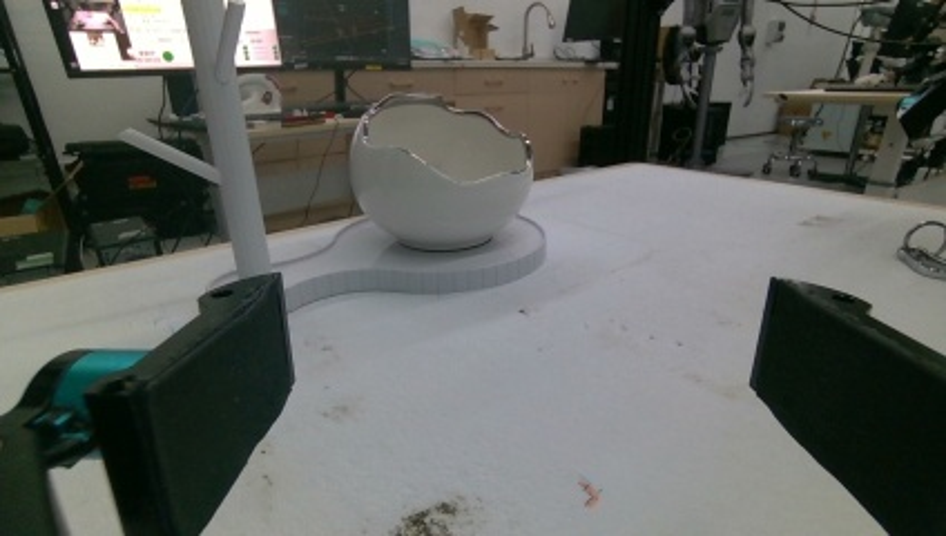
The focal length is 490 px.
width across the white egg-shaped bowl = 0.12 m
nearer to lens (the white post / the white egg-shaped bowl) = the white post
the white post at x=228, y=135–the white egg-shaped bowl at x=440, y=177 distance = 0.12 m
